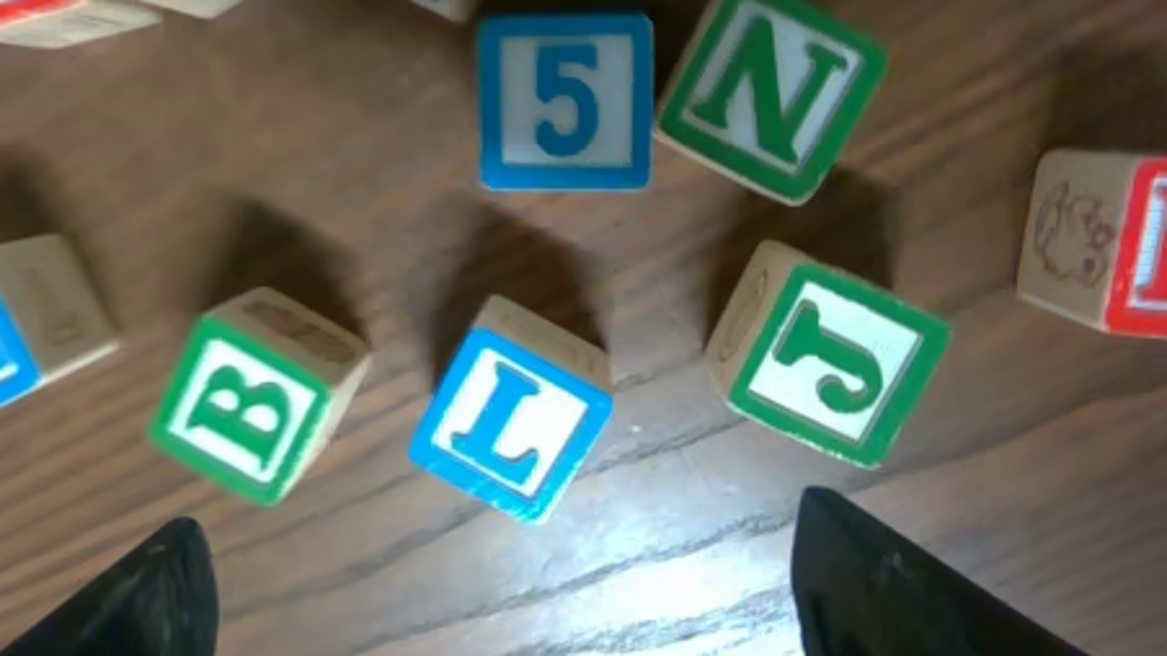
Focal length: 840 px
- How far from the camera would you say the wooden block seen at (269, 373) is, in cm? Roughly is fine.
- approx. 16 cm
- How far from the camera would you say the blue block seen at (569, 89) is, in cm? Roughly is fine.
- approx. 15 cm
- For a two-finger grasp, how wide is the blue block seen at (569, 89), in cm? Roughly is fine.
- approx. 3 cm
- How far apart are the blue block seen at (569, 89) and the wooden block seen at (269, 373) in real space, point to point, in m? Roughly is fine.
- approx. 0.08 m
